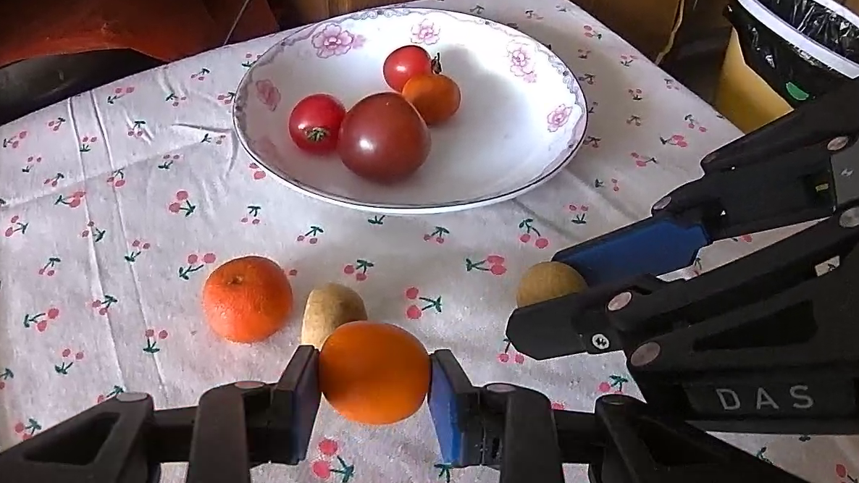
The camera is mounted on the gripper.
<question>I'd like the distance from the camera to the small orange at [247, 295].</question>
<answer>19.5 cm</answer>
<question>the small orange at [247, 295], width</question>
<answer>3.5 cm</answer>
